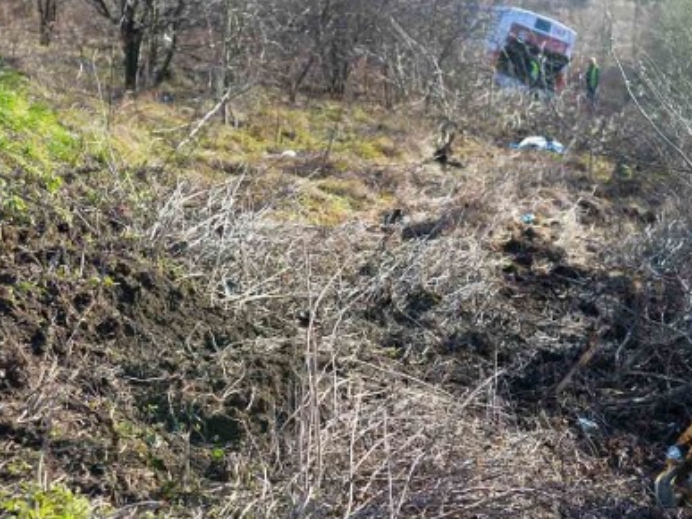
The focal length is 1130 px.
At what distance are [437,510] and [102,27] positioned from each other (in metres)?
13.1

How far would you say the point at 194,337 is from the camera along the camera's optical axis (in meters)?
5.78

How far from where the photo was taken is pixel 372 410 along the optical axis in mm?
5223

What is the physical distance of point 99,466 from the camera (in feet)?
14.7

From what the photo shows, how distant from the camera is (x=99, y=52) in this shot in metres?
15.5

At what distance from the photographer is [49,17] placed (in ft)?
52.0

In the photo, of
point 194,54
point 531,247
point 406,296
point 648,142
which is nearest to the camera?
point 406,296

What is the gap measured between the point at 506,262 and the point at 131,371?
3.82 m

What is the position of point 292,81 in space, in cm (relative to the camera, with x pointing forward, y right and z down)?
(1569, -74, -245)

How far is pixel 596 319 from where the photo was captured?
7455 mm

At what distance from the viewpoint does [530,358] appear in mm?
6775

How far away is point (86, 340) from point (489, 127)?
10.1 metres

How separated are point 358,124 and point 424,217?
17.3ft

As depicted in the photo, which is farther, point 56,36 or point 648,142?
point 56,36

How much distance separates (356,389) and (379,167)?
641 cm

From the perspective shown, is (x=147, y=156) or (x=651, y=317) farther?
(x=147, y=156)

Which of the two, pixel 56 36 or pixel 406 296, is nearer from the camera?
pixel 406 296

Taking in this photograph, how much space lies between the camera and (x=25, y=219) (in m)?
6.30

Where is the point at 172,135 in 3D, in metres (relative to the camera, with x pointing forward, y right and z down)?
(11.23, -1.71, -1.22)

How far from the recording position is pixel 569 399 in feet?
20.9

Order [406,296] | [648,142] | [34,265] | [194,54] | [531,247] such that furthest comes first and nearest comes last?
[194,54] → [648,142] → [531,247] → [406,296] → [34,265]

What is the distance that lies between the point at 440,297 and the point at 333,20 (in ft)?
30.3

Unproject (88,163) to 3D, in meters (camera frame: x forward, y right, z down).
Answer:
(7.84, -1.78, -0.66)
